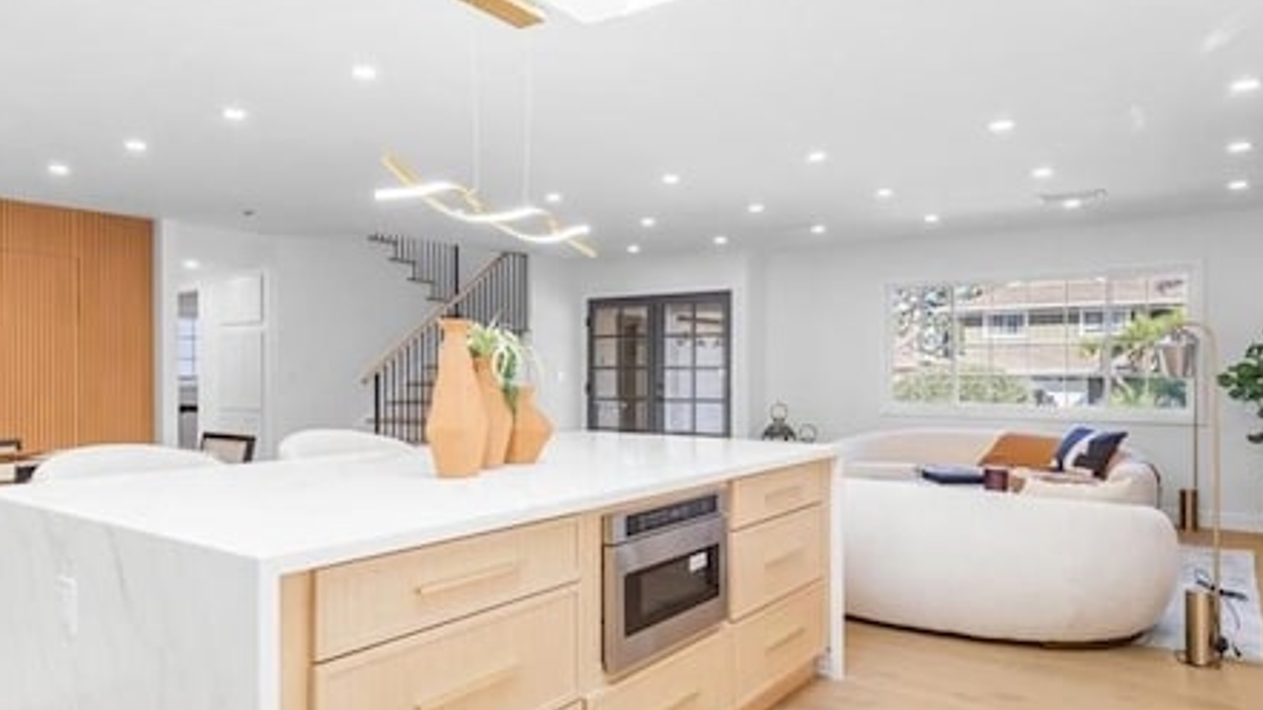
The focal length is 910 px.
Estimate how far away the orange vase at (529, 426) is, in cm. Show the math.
Opposite edges: (528, 387), (523, 464)
Real span ≈ 23.3 cm
Span in the image = √((528 - 523)² + (464 - 387)²) = 77 px
Distance from the camera = focal length · real span / span in the image = 910 · 23.3 / 77 = 275.4 cm
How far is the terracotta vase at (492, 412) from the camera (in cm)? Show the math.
Opposite edges: (488, 357), (499, 467)
Real span ≈ 31.6 cm
Span in the image = √((499 - 488)² + (467 - 357)²) = 111 px
Distance from the camera = focal length · real span / span in the image = 910 · 31.6 / 111 = 259.1 cm
